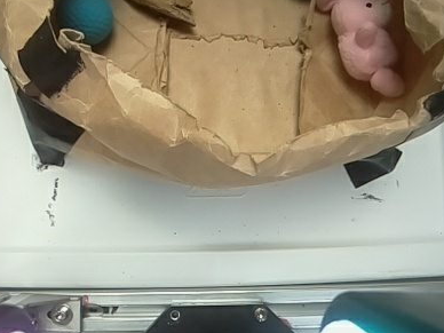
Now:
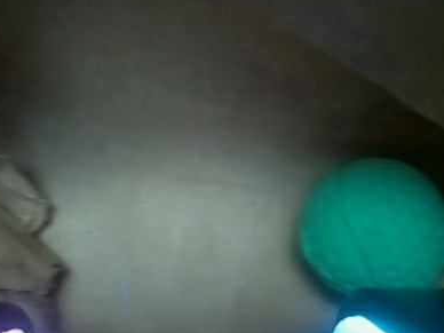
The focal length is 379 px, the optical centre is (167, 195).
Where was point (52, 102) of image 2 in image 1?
out of view
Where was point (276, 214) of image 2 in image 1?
out of view
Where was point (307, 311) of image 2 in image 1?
[294, 8]
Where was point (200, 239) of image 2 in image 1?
out of view
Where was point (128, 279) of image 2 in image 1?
[217, 10]
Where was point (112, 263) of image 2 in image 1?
[208, 4]
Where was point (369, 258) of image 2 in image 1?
out of view
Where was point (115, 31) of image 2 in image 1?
out of view
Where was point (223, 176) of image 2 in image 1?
out of view
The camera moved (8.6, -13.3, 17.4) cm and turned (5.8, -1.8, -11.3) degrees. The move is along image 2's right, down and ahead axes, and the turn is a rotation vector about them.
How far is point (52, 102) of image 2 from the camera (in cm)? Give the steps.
Match in image 1: out of view, so can't triangulate
Depth by eye ≈ 13.0 cm
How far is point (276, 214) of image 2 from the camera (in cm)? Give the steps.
Match in image 1: out of view, so can't triangulate
Depth by eye ≈ 12.9 cm
